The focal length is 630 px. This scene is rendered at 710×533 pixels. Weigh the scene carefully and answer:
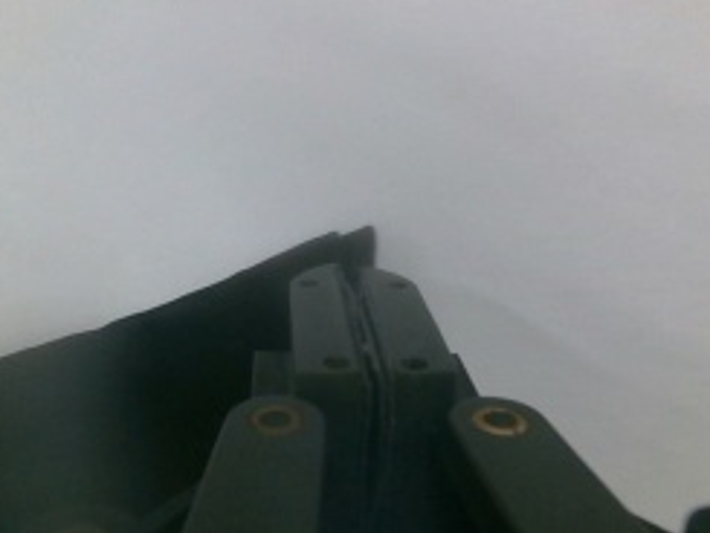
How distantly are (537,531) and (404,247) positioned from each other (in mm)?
78

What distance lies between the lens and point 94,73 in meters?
0.145

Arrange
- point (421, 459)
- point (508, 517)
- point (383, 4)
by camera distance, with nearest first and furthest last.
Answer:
point (508, 517), point (421, 459), point (383, 4)

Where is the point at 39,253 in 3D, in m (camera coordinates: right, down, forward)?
(-0.064, -0.003, 0.123)

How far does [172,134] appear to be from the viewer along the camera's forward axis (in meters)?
0.138

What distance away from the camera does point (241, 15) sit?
156 mm

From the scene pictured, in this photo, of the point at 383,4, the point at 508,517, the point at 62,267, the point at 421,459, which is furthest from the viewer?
the point at 383,4

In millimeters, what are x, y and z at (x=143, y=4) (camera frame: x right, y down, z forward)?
(-54, -66, 156)

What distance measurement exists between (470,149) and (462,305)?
0.038 meters

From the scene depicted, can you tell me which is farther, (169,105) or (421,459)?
(169,105)

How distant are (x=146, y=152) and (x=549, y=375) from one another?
0.095 meters

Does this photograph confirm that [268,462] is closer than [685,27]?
Yes

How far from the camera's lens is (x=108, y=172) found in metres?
0.132

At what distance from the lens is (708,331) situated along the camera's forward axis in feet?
0.412

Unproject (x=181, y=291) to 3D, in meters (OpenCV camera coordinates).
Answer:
(-0.029, 0.004, 0.104)

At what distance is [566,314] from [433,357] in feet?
0.177

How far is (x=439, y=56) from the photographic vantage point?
0.153 m

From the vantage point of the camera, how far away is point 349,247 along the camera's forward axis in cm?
12.0

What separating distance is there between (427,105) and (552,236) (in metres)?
0.041

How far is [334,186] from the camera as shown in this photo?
13.5 cm

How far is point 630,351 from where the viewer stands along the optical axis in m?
0.123

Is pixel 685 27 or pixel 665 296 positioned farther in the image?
pixel 685 27

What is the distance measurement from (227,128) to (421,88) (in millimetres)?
46
